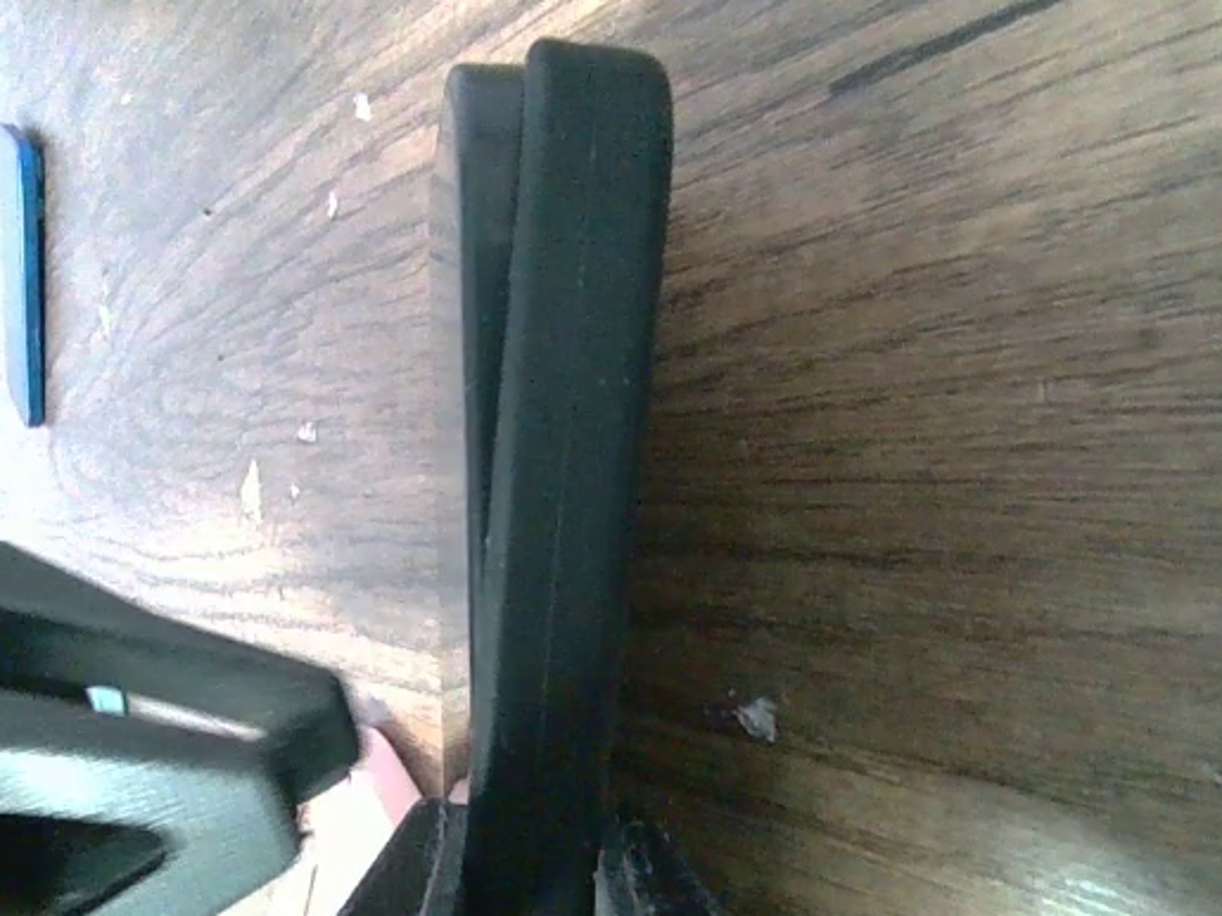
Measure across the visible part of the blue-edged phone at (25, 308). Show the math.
Real size ≈ 14.7 cm
Edge pixels: (19, 128), (30, 425)
Size in pixels = √((30 − 19)² + (425 − 128)²) = 297 px
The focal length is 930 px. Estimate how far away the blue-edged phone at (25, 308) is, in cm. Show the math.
Distance = focal length × real size ÷ size in pixels = 930 × 14.7 ÷ 297 = 46.0 cm
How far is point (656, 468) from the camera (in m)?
0.131
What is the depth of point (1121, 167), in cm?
8.1
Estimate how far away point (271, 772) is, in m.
0.111
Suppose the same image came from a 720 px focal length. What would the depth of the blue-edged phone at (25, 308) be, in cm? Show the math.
Distance = focal length × real size ÷ size in pixels = 720 × 14.7 ÷ 297 = 35.6 cm
